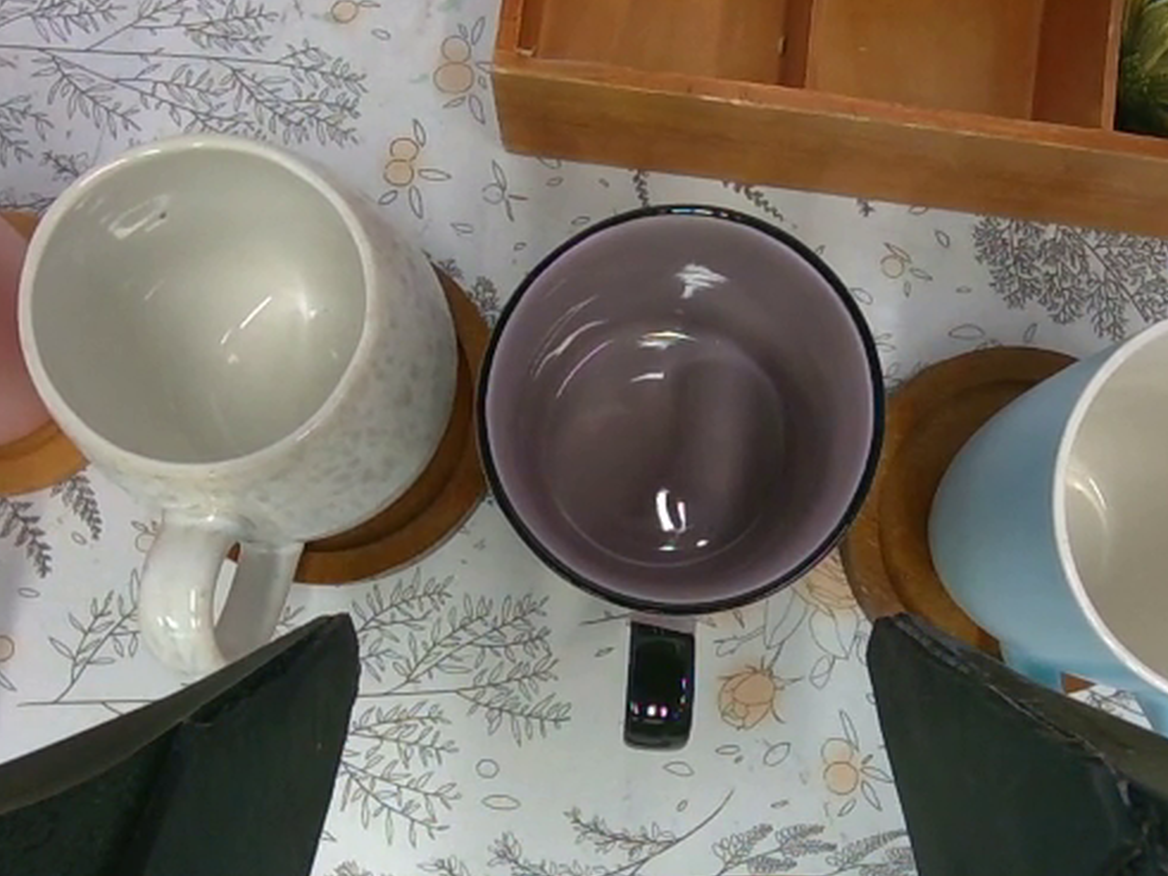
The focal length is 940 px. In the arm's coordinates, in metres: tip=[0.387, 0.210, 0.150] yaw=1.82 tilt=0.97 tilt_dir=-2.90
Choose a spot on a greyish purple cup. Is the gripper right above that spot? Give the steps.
Greyish purple cup: pixel (681, 398)
Where the gripper would land: (613, 628)
Error right in the picture ≈ 0.021 m
Error up in the picture ≈ 0.069 m
Picture right, in the arm's axes = (cos(yaw), sin(yaw)) = (cos(1.82), sin(1.82)) = (-0.247, 0.969)
Picture up, in the arm's axes = (-sin(yaw), cos(yaw)) = (-0.969, -0.247)
Move = error right · picture right + error up · picture up = 0.021 · (-0.247, 0.969) + 0.069 · (-0.969, -0.247) = (-0.072, 0.003) m
New position = tip + move = (0.387, 0.210) + (-0.072, 0.003) = (0.315, 0.213) m
Distance to move = √((-0.072)² + 0.003²) = 0.072 m
Lined up (within 0.02 m)? 0.072 ≥ 0.02, so no
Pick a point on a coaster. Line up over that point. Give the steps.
Coaster: pixel (950, 398)
Where the gripper would land: (613, 628)
Error right in the picture ≈ 0.105 m
Error up in the picture ≈ 0.070 m
Picture right, in the arm's axes = (cos(yaw), sin(yaw)) = (cos(1.82), sin(1.82)) = (-0.247, 0.969)
Picture up, in the arm's axes = (-sin(yaw), cos(yaw)) = (-0.969, -0.247)
Move = error right · picture right + error up · picture up = 0.105 · (-0.247, 0.969) + 0.070 · (-0.969, -0.247) = (-0.094, 0.084) m
New position = tip + move = (0.387, 0.210) + (-0.094, 0.084) = (0.293, 0.294) m
Distance to move = √((-0.094)² + 0.084²) = 0.126 m
Lined up to begin with (within 0.02 m)? 0.126 ≥ 0.02, so no
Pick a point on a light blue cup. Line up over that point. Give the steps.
Light blue cup: pixel (1150, 524)
Where the gripper would land: (613, 628)
Error right in the picture ≈ 0.153 m
Error up in the picture ≈ 0.029 m
Picture right, in the arm's axes = (cos(yaw), sin(yaw)) = (cos(1.82), sin(1.82)) = (-0.247, 0.969)
Picture up, in the arm's axes = (-sin(yaw), cos(yaw)) = (-0.969, -0.247)
Move = error right · picture right + error up · picture up = 0.153 · (-0.247, 0.969) + 0.029 · (-0.969, -0.247) = (-0.066, 0.141) m
New position = tip + move = (0.387, 0.210) + (-0.066, 0.141) = (0.321, 0.351) m
Distance to move = √((-0.066)² + 0.141²) = 0.156 m
Lined up to begin with (within 0.02 m)? 0.156 ≥ 0.02, so no
